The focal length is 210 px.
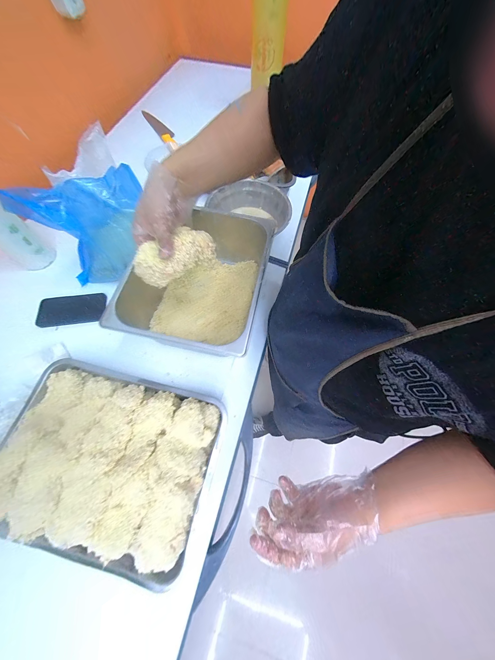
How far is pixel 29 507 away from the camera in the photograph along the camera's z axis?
0.34 m

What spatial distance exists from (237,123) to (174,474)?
57.3cm

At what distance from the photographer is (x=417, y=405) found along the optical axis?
204mm

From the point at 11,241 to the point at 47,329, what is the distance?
0.23 metres

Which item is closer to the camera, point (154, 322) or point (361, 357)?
point (361, 357)

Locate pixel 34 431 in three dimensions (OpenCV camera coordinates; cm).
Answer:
(-37.3, 17.8, 36.9)

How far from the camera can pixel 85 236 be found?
0.44 metres

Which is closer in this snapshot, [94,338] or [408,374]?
[408,374]

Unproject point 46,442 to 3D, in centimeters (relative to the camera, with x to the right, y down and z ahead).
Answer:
(-35.1, 19.6, 36.8)

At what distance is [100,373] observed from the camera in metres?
0.45

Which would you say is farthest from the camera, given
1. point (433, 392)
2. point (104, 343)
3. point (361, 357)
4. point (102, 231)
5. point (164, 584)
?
point (104, 343)

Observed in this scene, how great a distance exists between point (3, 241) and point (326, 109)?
2.390ft

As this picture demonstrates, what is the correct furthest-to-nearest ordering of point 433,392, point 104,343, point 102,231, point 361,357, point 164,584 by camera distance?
point 104,343 > point 102,231 > point 164,584 > point 361,357 > point 433,392

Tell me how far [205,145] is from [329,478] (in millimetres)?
554

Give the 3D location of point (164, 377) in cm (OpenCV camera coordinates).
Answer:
(-18.9, 10.7, 47.8)

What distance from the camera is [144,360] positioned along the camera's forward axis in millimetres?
492

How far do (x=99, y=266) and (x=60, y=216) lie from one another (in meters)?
0.13

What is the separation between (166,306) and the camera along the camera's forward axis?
0.52 meters

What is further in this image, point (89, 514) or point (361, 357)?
point (89, 514)

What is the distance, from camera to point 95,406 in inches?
15.90

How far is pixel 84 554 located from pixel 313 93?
761mm

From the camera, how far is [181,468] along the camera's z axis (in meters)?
0.35

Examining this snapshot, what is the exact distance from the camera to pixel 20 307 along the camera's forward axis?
21.10 inches
